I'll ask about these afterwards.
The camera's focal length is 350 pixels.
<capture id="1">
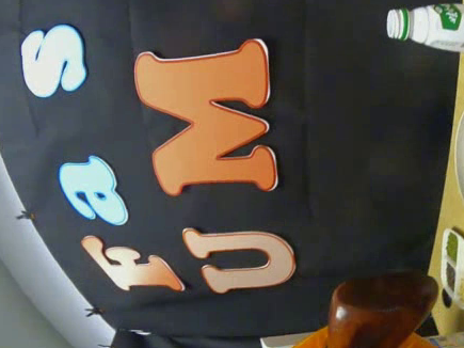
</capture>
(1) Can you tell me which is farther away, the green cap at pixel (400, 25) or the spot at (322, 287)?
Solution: In terms of distance to the camera, between the green cap at pixel (400, 25) and the spot at (322, 287) the larger belongs to the spot at (322, 287).
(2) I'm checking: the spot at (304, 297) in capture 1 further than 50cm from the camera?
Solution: Yes.
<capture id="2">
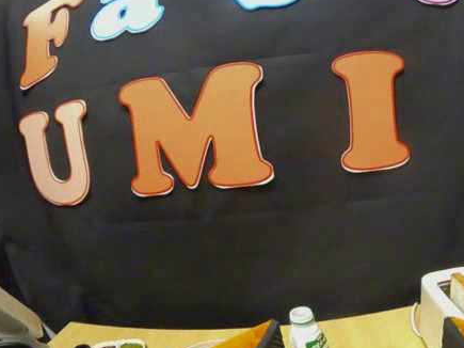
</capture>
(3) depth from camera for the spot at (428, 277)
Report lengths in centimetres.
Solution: Seen from the camera, the spot at (428, 277) lies at a depth of 51.8cm.
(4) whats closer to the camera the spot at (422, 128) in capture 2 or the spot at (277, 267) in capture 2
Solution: Between the spot at (277, 267) in capture 2 and the spot at (422, 128) in capture 2, the nearer to the camera turns out to be the spot at (422, 128) in capture 2.
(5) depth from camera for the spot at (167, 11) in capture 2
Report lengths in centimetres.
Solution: From where the picture was taken, the spot at (167, 11) in capture 2 is about 80.0cm away.
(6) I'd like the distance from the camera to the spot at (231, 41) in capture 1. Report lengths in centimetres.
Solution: Relative to the camera, the spot at (231, 41) in capture 1 sits at a depth of 65.6cm.
